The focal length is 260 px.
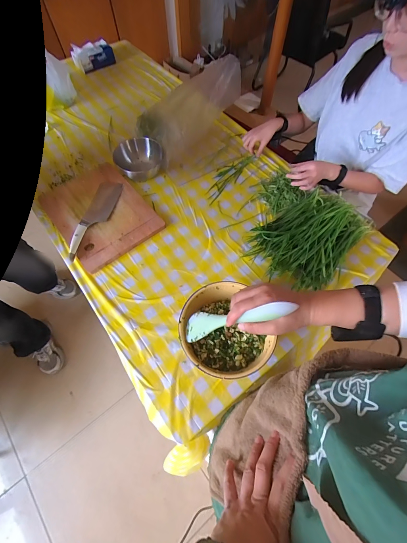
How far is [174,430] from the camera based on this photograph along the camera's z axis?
1.815 feet

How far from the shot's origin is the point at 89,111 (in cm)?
107.5

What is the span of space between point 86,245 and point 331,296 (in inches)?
25.35

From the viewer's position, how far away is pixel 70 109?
3.488 feet

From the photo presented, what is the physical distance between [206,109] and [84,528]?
5.584 feet

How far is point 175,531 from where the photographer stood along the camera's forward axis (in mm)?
1017

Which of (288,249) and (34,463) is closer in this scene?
(288,249)

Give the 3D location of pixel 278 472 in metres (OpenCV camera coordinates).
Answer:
(0.094, 0.251, 0.326)

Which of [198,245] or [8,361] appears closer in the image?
[198,245]

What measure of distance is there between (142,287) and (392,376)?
0.573 meters

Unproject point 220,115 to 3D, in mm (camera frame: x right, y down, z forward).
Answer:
(68, -616, 1031)

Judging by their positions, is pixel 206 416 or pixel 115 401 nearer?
pixel 206 416

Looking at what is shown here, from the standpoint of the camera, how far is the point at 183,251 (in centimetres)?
75.7

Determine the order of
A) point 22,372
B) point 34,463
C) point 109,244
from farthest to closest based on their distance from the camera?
point 22,372 > point 34,463 > point 109,244

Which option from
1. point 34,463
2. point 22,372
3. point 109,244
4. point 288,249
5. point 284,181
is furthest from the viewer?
point 22,372

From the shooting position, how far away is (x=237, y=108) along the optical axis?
6.411 ft

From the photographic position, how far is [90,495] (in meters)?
1.081

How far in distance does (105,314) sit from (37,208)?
447 mm

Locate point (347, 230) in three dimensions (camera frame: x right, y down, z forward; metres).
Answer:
(0.386, -0.109, 0.702)

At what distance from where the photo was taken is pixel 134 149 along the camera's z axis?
2.888ft

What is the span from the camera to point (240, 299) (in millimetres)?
401

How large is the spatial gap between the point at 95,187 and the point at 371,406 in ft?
2.923

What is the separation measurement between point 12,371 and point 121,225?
3.309 ft
